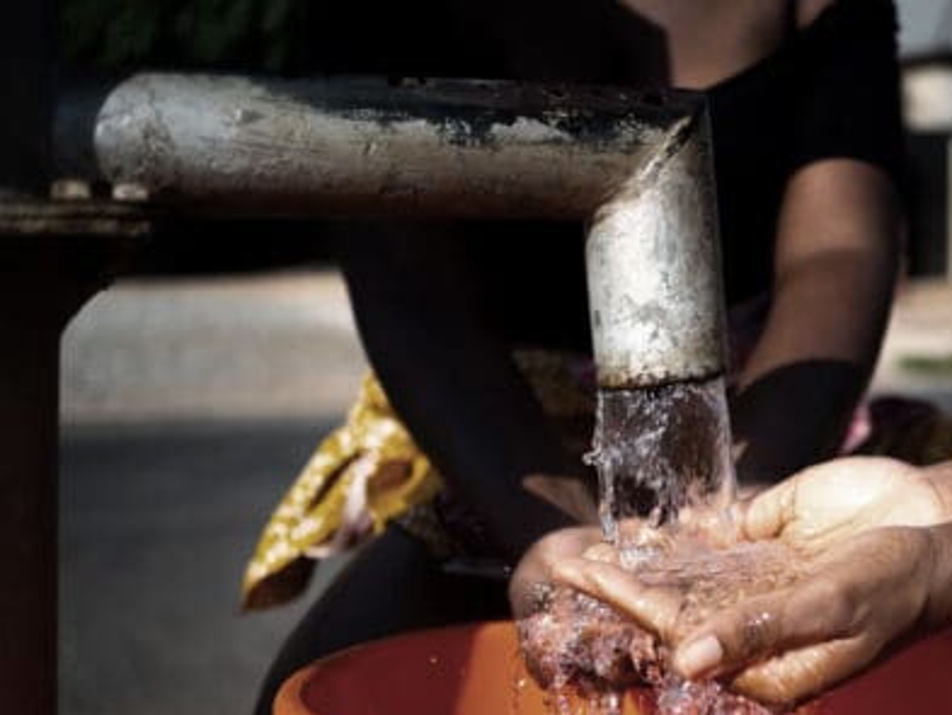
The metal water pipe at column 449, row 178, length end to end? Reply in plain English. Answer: 0.31 m or so.
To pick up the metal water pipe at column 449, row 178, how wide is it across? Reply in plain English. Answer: It measures about 0.06 m.
